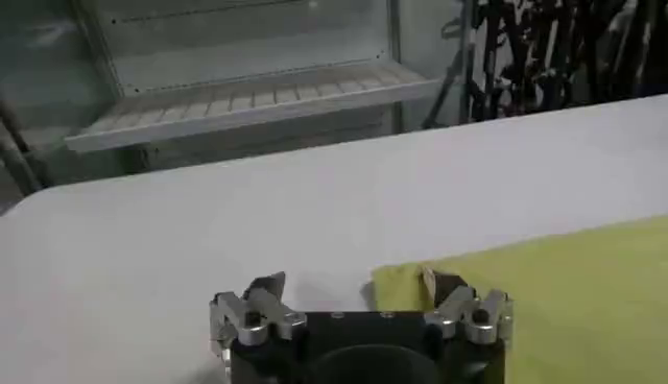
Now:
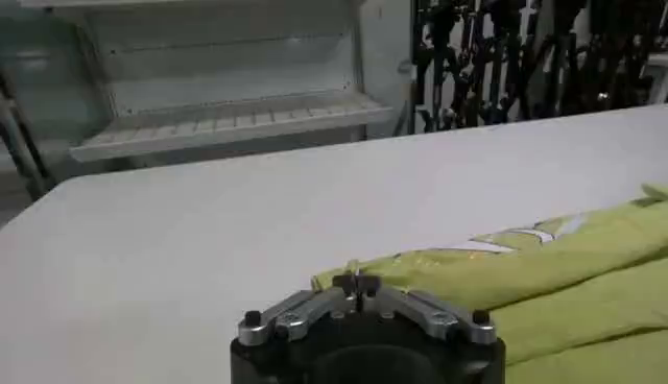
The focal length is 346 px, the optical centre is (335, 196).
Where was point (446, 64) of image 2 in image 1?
[502, 24]
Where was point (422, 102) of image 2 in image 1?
[471, 72]
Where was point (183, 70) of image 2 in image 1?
[193, 41]
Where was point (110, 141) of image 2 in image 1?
[111, 128]
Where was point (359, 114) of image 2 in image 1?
[398, 88]
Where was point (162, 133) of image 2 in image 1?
[170, 116]
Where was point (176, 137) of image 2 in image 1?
[186, 121]
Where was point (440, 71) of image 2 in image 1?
[496, 33]
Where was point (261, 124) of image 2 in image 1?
[283, 104]
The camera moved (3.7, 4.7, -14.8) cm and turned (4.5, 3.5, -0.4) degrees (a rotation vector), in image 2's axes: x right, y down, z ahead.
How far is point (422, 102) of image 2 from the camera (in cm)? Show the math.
In image 1: (471, 72)
Lens distortion: small
Without the rotation = (471, 72) rotated by (-4.5, -3.5, 0.4) degrees = (445, 105)
Shift in x = 445 - 422 = 23 px
Pixels from centre = 445 - 335 = 110 px
Depth = (focal length * move right - pixels from centre * move ahead) / shift = (346 * 3.7 - 110 * (-14.8)) / 23 = (1280.2 - (-1628)) / 23 = 2908.2 / 23 = 126.4 cm
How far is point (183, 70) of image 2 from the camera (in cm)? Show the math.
In image 1: (193, 41)
Lens distortion: small
Without the rotation = (193, 41) rotated by (-4.5, -3.5, 0.4) degrees = (174, 68)
Shift in x = 174 - 183 = -9 px, too small to triangulate
Estimated depth ~ 121.4 cm
